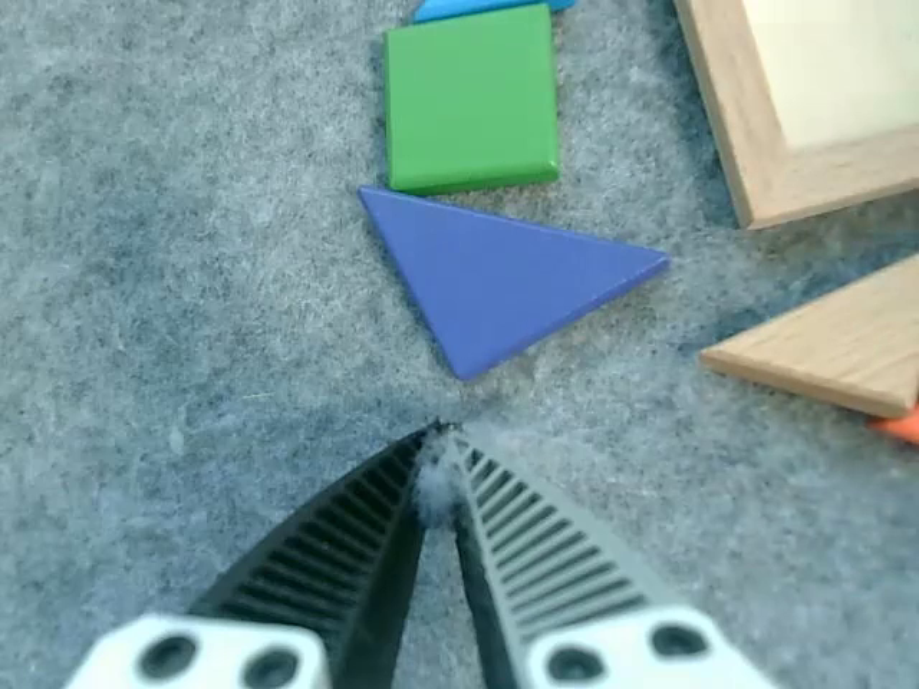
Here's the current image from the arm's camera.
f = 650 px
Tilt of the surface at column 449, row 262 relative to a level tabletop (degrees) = 2
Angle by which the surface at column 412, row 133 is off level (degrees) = 1
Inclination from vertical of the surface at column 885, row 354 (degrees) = 71
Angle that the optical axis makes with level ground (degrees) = 78
